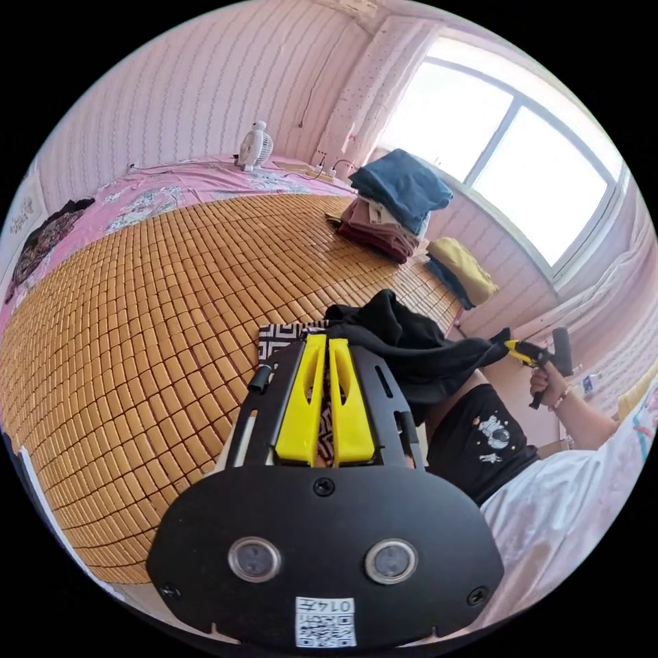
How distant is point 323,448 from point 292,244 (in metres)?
0.458

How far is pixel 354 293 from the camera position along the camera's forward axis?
1.412 feet

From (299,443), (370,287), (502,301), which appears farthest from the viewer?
(502,301)

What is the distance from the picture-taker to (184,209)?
42.2 centimetres

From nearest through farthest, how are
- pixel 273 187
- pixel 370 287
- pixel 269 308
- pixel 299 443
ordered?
pixel 299 443 → pixel 269 308 → pixel 370 287 → pixel 273 187

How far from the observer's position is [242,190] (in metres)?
0.589

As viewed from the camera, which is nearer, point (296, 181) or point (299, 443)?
point (299, 443)

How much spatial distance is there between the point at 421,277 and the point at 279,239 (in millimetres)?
469

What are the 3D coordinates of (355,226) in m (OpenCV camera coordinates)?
(0.071, -0.324, 0.516)

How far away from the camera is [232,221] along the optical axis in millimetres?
450

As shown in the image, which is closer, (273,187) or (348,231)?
(348,231)

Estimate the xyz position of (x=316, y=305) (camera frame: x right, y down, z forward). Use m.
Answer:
(-0.029, -0.060, 0.371)

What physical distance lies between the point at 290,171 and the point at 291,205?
2.007ft

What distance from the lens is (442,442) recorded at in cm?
28.7

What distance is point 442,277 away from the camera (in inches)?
25.51

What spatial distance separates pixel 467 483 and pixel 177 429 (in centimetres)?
42.0

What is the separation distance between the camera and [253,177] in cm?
70.3

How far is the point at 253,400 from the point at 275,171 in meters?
1.272

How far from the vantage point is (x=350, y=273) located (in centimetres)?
46.9

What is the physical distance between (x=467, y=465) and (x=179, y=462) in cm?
41.1

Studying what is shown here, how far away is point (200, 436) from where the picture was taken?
188 mm

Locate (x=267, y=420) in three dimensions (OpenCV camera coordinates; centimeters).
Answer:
(-2.5, 3.3, 6.9)

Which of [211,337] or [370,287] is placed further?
[370,287]
